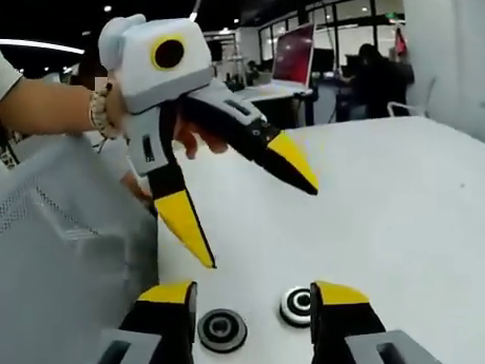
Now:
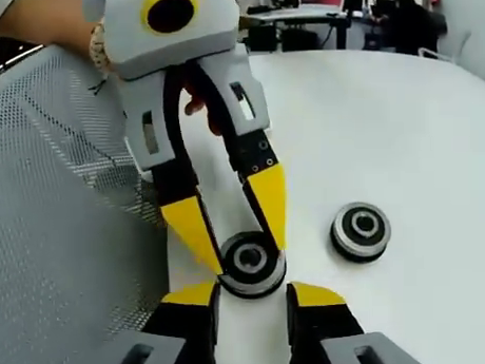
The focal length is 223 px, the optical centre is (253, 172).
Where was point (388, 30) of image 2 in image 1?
[358, 89]
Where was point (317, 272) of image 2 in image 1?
[271, 335]
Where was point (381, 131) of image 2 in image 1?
[333, 215]
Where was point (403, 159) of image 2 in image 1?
[350, 239]
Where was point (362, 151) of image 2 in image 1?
[313, 237]
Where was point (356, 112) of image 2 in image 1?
[313, 198]
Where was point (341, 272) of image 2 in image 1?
[288, 334]
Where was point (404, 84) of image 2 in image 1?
[363, 158]
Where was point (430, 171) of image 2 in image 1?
[375, 245]
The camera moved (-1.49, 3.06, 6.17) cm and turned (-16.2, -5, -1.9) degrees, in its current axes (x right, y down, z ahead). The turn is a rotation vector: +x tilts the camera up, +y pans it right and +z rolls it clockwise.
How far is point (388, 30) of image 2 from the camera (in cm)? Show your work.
Same point in image 1: (358, 89)
Lens distortion: too large to triangulate
Depth by eye ~ 133.2 cm
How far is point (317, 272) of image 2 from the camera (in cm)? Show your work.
Same point in image 1: (271, 335)
Lens distortion: too large to triangulate
Depth by eye ~ 13.2 cm
